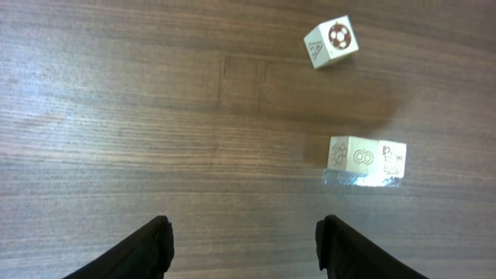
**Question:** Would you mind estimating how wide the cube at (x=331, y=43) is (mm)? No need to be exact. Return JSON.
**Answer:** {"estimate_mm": 39}

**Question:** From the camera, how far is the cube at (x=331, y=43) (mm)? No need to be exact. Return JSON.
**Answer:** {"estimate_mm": 205}

